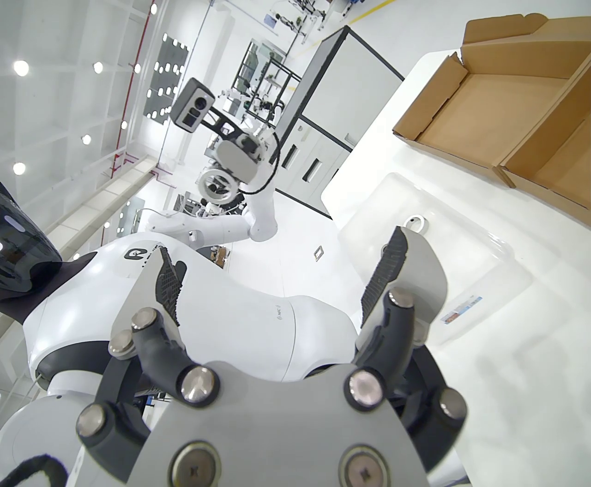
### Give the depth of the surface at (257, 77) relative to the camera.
~428.2 cm

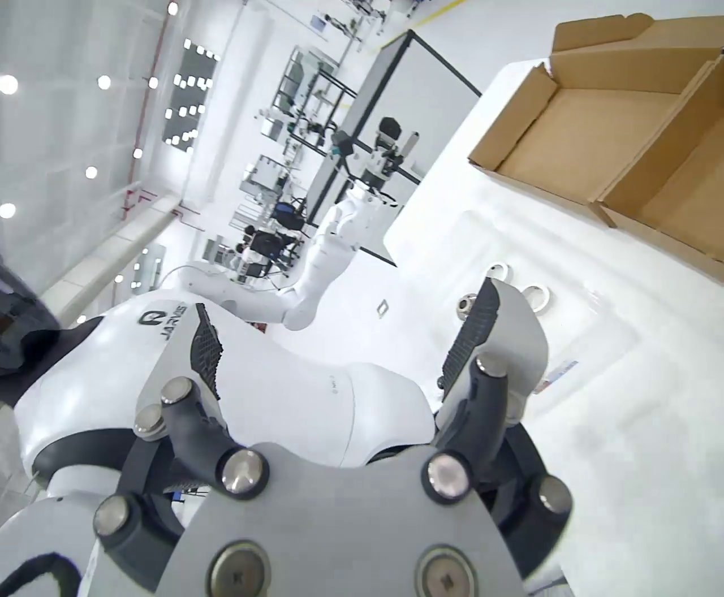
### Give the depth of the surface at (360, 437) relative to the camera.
~44.4 cm

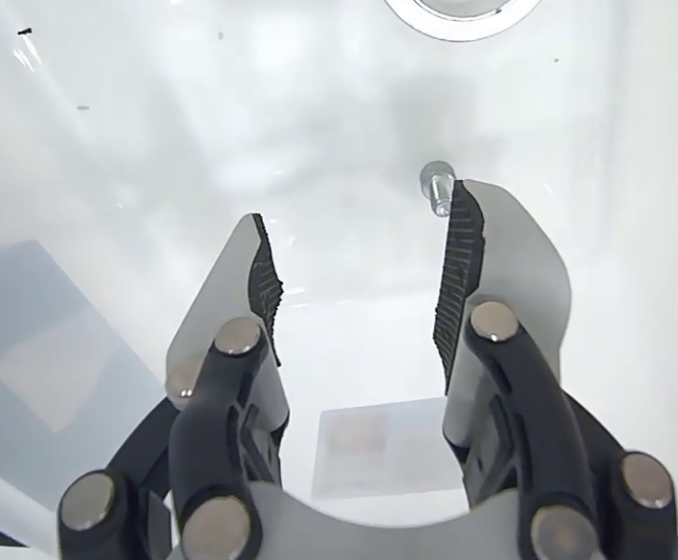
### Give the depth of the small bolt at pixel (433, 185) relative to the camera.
~15.9 cm

